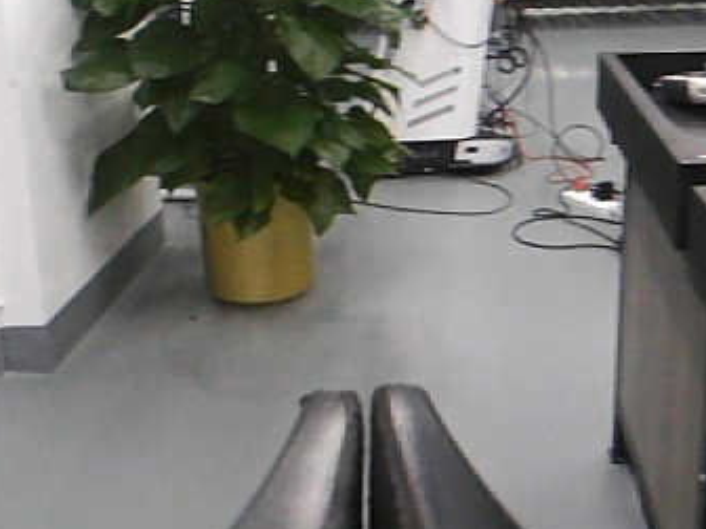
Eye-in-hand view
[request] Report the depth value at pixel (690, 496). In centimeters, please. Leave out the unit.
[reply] 138
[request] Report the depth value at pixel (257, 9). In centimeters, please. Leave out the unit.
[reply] 240
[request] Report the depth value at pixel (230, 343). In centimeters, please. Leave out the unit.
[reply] 252
